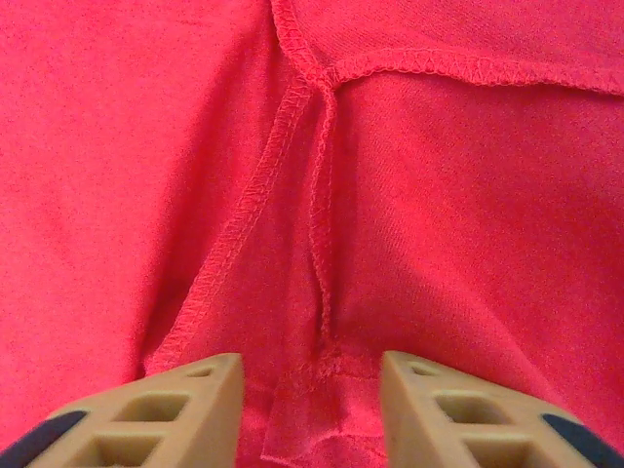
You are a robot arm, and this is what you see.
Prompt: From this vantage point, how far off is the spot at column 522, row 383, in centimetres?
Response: 7.4 cm.

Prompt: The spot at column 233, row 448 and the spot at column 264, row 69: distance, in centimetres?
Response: 9.3 cm.

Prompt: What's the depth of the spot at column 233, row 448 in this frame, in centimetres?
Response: 8.6 cm.

